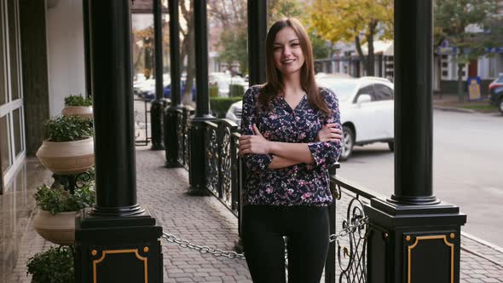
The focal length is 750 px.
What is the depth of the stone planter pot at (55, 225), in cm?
547.7
